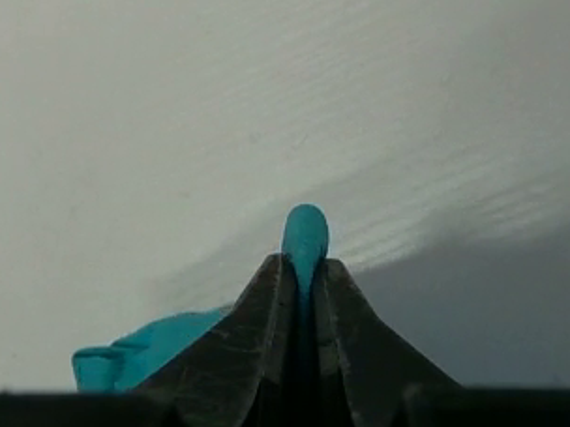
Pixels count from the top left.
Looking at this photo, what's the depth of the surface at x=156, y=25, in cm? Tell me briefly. The depth of the surface at x=156, y=25 is 27.1 centimeters.
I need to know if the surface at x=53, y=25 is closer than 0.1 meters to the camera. no
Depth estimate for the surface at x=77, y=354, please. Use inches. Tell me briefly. The estimated depth of the surface at x=77, y=354 from the camera is 10.8 inches.
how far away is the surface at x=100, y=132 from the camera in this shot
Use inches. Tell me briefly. The z-distance from the camera to the surface at x=100, y=132 is 11.0 inches.
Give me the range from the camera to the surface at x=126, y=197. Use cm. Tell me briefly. The depth of the surface at x=126, y=197 is 27.3 centimeters.
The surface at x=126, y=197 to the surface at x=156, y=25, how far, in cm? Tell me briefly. The straight-line distance between the surface at x=126, y=197 and the surface at x=156, y=25 is 6.5 centimeters.
